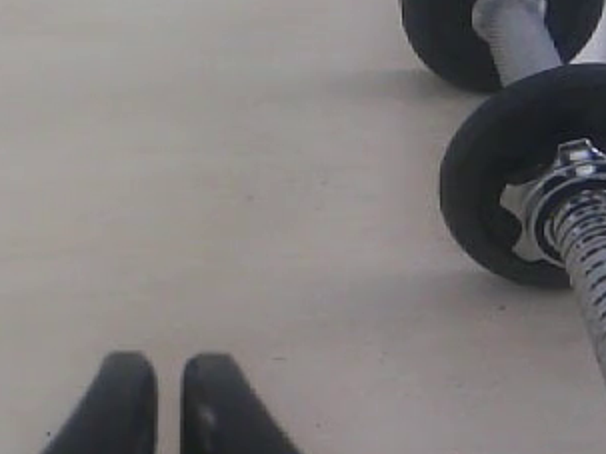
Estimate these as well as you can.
(1) If you measured straight from the dumbbell bar at (511,23) to the spot at pixel (13,263) with a ruler, what would you get in cm?
Solution: 23
(2) which is deeper the dumbbell bar at (511,23) or the spot at pixel (51,129)
Solution: spot at pixel (51,129)
(3) Straight-line distance, the spot at pixel (233,291) to the spot at pixel (451,307) in cm?
Solution: 8
(4) What's the camera depth reading for the spot at pixel (451,307) in cm?
Solution: 38
(5) Need the farther of the spot at pixel (115,25) and the spot at pixel (395,267) from the camera.
Solution: spot at pixel (115,25)
(6) Estimate, in the real 3D scene, the distance from the spot at pixel (395,267) to the spot at pixel (115,25). Use cm.
Solution: 28
(7) How long would a straight line from the spot at pixel (51,129) to the spot at pixel (109,203) be in cm?
Solution: 8
